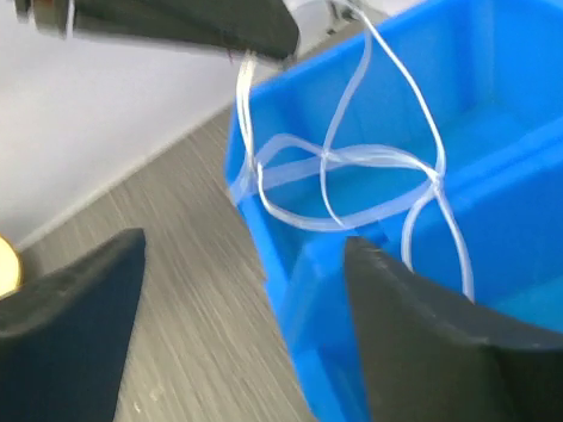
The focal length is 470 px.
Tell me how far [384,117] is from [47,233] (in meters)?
0.362

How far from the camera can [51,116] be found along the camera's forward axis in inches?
19.26

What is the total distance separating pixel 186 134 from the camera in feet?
1.645

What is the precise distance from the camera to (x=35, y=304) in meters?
0.084

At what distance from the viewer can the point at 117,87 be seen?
50.7cm

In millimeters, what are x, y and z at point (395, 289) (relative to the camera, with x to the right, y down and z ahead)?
(24, 16, 101)

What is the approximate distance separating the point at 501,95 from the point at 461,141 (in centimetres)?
4.8

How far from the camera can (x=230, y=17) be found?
0.156m

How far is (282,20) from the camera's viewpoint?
0.167 m

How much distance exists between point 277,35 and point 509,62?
24.4cm

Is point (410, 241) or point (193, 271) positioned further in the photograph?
point (193, 271)

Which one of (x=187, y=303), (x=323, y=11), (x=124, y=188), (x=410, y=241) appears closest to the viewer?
(x=410, y=241)

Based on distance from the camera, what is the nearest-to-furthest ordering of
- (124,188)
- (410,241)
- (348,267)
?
1. (348,267)
2. (410,241)
3. (124,188)

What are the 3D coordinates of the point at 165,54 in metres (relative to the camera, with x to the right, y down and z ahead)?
(-0.131, -0.177, 0.511)

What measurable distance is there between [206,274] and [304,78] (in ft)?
0.570

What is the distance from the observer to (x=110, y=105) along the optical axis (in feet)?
1.688

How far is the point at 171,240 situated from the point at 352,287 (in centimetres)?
30.0

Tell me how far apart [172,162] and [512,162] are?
34.2 centimetres

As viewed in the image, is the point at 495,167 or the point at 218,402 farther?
the point at 218,402

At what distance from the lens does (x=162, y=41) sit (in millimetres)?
165

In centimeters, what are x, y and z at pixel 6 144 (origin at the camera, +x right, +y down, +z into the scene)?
(-29.7, -7.1, 48.2)

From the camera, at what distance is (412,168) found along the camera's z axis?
37.2 centimetres

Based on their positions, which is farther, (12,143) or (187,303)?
(12,143)
